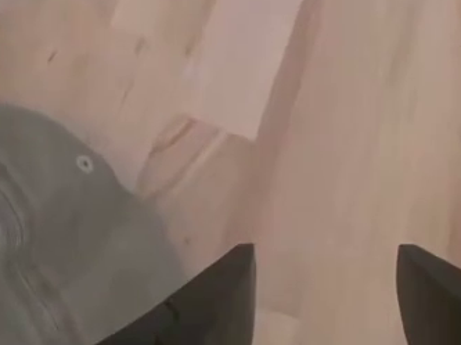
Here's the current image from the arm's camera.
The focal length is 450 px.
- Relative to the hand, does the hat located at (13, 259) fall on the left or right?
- I'd say left.
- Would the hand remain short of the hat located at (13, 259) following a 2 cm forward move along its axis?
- yes
